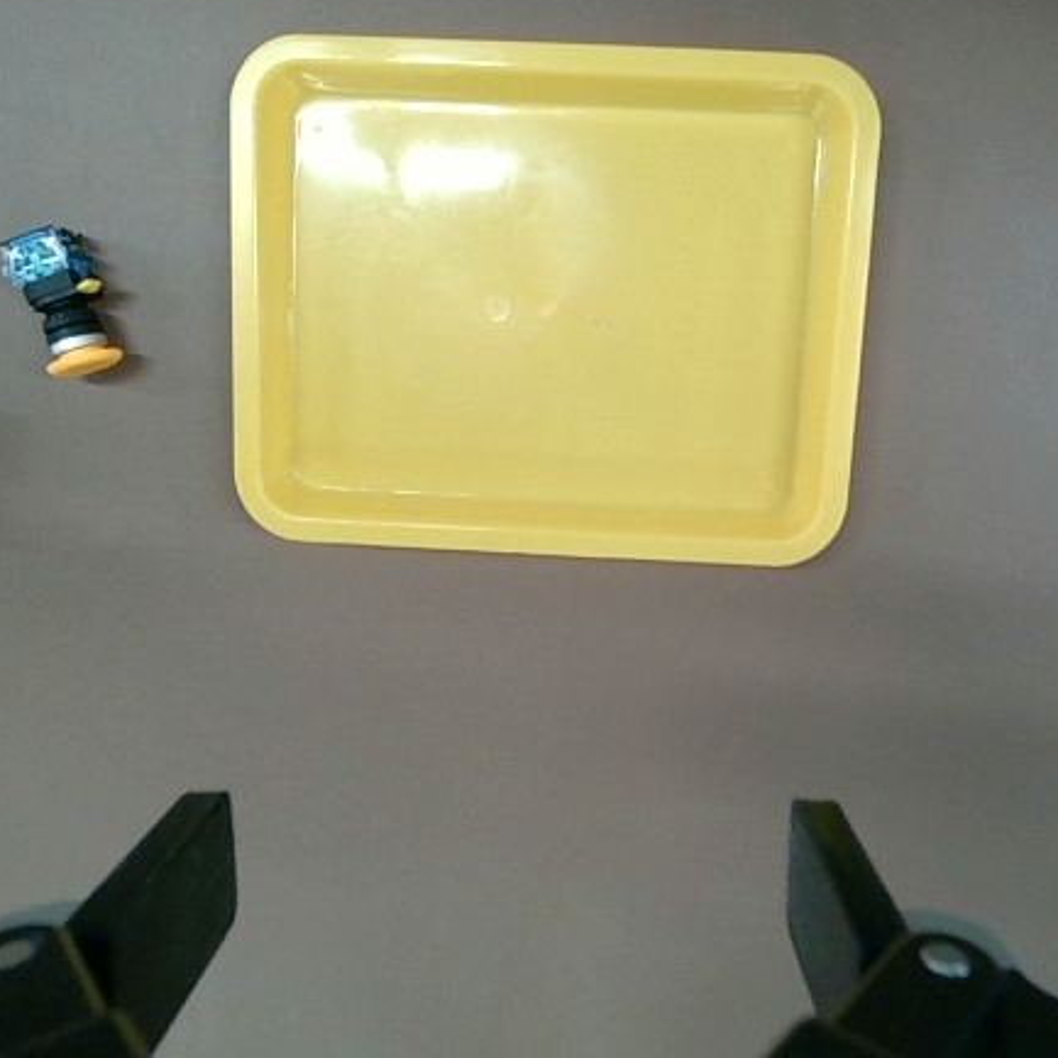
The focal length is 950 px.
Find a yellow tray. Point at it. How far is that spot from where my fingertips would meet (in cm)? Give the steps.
Where the fingertips would meet: pixel (520, 819), depth ≈ 16.4 cm
Yellow tray: pixel (553, 277), depth ≈ 52.4 cm
Ahead = object depth - fingertip depth = 52.4 - 16.4 = 36.0 cm
Right of the fingertips ≈ -0.5 cm
Down from the fingertips ≈ -16.9 cm
Straight-line distance = √(ahead² + right² + down²) = √(36.0² + (-0.5)² + (-16.9)²) = 39.8 cm
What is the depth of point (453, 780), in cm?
57.2
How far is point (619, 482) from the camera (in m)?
0.541
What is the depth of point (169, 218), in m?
0.527
